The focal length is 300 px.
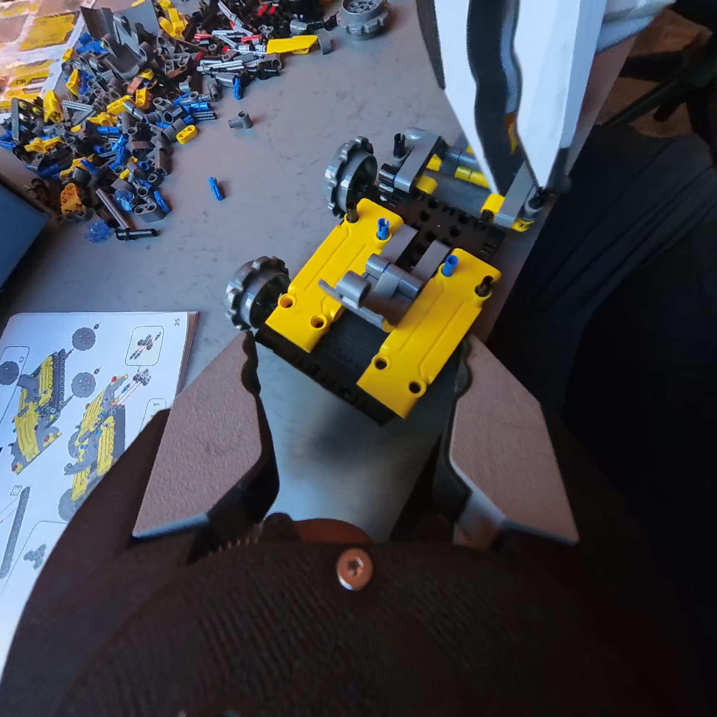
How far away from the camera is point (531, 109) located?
0.111m

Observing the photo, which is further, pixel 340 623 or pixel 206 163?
pixel 206 163

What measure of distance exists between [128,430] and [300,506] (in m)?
0.100

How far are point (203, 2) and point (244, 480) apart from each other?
0.398m

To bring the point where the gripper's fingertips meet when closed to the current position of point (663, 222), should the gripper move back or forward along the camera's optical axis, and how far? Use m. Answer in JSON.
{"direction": "forward", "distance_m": 0.088}

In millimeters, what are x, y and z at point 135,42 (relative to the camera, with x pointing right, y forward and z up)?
(-185, 250, 263)

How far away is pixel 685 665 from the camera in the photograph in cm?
4.3

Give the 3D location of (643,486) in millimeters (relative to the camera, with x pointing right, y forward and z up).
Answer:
(143, 151, -64)

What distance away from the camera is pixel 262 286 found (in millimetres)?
132

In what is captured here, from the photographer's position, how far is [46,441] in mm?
160

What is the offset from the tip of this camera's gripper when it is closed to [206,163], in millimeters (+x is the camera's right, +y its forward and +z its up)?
(-107, 59, 122)

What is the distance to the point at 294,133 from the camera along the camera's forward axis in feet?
0.686

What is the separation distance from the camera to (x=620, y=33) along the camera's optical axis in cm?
10.8

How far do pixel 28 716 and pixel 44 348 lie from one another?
0.683ft

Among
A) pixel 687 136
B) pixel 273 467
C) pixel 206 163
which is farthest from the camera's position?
pixel 687 136

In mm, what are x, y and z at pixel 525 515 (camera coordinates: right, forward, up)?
(34, 61, -32)

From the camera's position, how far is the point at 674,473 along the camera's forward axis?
0.139 metres

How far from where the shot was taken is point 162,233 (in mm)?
197

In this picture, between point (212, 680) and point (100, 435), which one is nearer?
point (212, 680)

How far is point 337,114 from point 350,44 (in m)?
0.072

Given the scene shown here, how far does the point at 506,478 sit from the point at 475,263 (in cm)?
8.9

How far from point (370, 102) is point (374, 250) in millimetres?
153

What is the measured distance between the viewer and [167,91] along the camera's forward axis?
0.766 ft

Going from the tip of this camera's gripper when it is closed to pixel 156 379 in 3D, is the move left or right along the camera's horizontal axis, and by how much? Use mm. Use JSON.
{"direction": "left", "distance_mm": 110}

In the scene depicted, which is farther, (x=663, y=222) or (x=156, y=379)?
(x=663, y=222)

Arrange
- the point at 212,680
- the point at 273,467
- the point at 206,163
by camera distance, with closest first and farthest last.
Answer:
the point at 212,680
the point at 273,467
the point at 206,163

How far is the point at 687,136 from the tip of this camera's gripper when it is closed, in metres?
0.360
